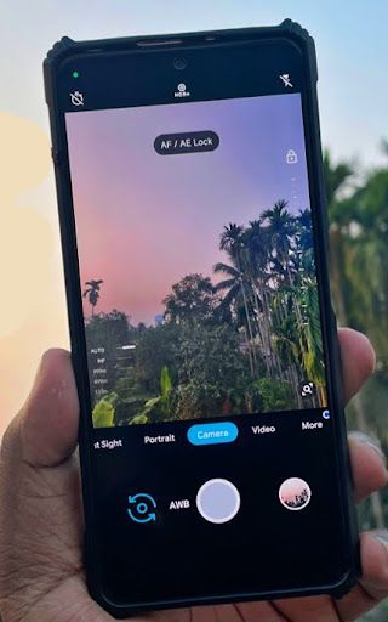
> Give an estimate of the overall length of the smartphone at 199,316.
0.165 m
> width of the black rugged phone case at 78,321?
0.076 m
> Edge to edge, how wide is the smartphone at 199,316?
0.075 m
